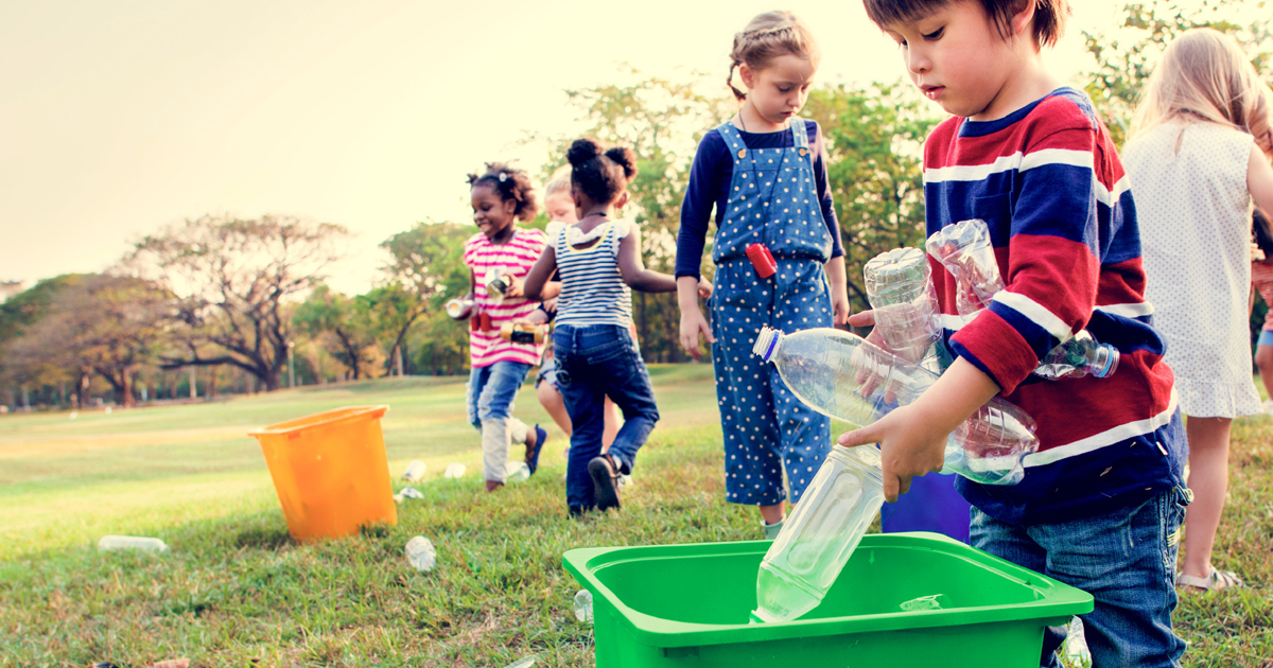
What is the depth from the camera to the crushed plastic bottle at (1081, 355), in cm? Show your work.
Edges: (1034, 369), (1118, 364)
Actual size across the view ≈ 13.5 cm
Size in pixels = √((1118 - 1034)² + (369 - 364)²) = 84 px
Focal length ≈ 780 px
Distance from the camera = focal length × actual size / size in pixels = 780 × 13.5 / 84 = 125.4 cm
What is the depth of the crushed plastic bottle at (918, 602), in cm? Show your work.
Edges: (899, 606), (940, 602)
Actual size across the view ≈ 6.7 cm
Size in pixels = √((940 - 899)² + (606 - 602)²) = 41 px
Distance from the camera = focal length × actual size / size in pixels = 780 × 6.7 / 41 = 127.5 cm
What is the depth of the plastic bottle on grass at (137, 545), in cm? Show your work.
Edges: (98, 542), (167, 546)
Actual size across the view ≈ 35.6 cm
Size in pixels = √((167 - 98)² + (546 - 542)²) = 69 px
Distance from the camera = focal length × actual size / size in pixels = 780 × 35.6 / 69 = 402.4 cm
